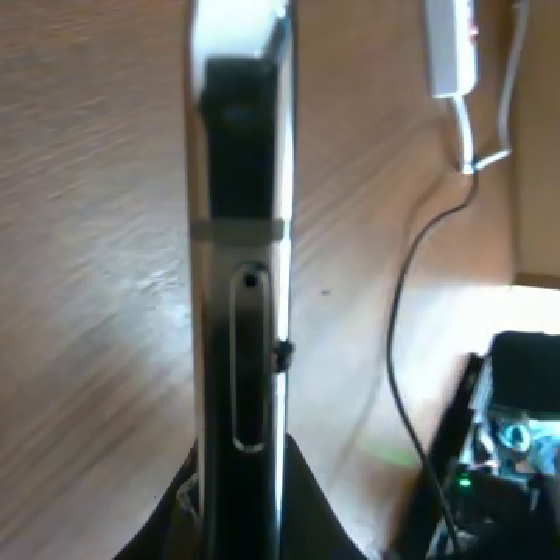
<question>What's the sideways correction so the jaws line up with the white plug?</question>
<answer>Something like 167 millimeters to the right.</answer>
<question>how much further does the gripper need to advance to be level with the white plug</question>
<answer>Estimated 395 millimeters.</answer>
